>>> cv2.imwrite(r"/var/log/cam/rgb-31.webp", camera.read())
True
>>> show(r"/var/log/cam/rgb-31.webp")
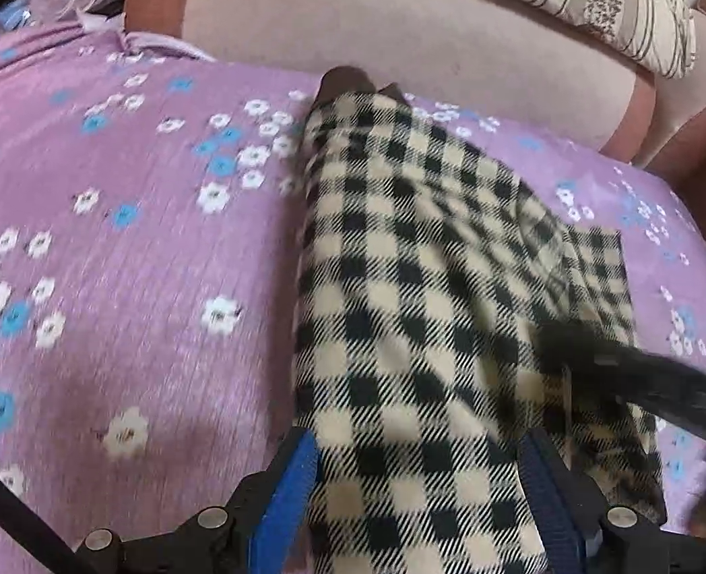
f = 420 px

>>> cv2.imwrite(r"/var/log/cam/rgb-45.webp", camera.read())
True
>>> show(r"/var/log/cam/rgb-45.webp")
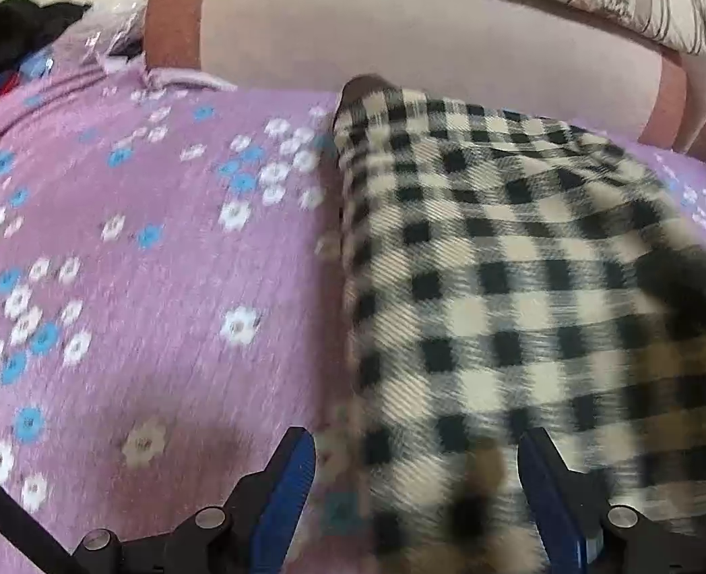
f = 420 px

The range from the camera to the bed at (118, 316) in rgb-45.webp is 228mm.
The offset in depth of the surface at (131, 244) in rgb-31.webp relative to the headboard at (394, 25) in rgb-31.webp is -182mm.
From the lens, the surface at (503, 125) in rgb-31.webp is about 488mm away.
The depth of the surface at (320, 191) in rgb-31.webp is 238mm.
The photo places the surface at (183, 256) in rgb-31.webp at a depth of 249mm.
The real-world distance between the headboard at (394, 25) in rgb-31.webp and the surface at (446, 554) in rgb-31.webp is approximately 508mm.
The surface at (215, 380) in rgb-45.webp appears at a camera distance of 211mm.
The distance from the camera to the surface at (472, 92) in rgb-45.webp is 475mm.
